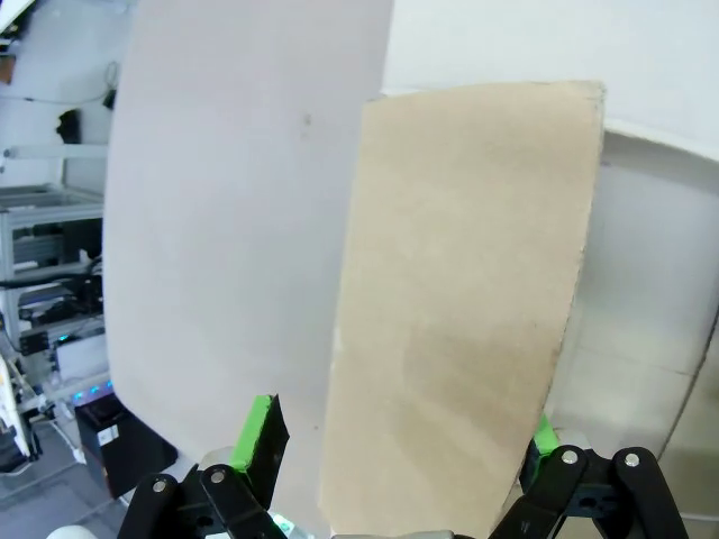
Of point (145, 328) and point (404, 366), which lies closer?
point (404, 366)

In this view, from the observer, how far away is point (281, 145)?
1.088 feet

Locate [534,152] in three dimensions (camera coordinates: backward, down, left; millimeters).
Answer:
(-124, -41, -58)

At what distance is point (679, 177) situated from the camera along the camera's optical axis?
0.651ft

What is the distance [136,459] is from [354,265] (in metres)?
2.016

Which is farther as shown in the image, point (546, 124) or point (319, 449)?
point (319, 449)

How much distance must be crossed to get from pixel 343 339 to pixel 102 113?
2345mm

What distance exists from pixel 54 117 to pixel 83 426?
2084 millimetres

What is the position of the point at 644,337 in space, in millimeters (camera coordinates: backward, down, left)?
(-225, 42, -191)

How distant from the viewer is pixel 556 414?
0.260 metres

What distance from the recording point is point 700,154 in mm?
124

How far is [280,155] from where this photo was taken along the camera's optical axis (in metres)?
0.333

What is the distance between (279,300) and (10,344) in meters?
1.673

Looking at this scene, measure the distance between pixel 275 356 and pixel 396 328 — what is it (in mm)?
221

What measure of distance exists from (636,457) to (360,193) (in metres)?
0.157

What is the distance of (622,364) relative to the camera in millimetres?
234

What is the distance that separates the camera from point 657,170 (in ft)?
0.672

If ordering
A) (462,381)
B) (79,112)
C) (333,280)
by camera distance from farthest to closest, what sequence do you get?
1. (79,112)
2. (333,280)
3. (462,381)

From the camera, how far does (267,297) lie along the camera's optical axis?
364 millimetres

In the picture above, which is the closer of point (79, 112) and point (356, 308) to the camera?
point (356, 308)

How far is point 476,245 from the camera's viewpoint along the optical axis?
145mm

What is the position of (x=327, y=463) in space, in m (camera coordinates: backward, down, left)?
(-0.233, 0.116, 0.020)

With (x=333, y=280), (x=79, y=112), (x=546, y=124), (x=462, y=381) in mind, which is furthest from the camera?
(x=79, y=112)
